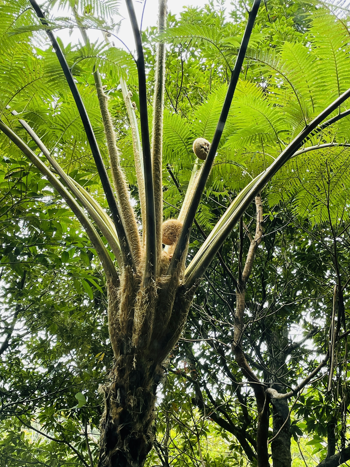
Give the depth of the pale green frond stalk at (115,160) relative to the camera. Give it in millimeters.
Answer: The range from the camera to the pale green frond stalk at (115,160) is 2151 mm.
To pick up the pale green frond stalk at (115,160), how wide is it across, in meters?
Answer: Side to side, the width of the pale green frond stalk at (115,160) is about 0.044 m.
